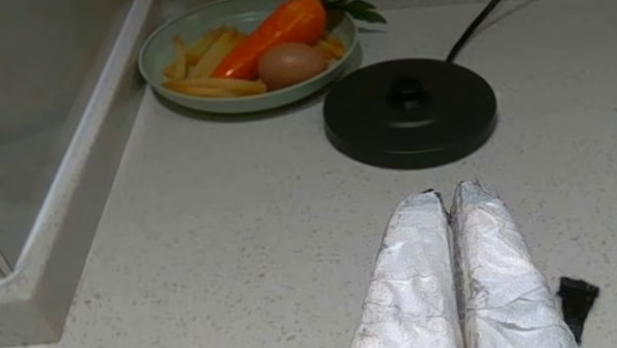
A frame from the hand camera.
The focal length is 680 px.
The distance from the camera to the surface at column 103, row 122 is 21 inches.
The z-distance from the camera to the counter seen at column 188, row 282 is 17 inches.
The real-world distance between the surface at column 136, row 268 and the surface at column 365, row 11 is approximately 13 inches.
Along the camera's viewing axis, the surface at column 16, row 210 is 16 inches out.
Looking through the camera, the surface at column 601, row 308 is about 15 inches away.
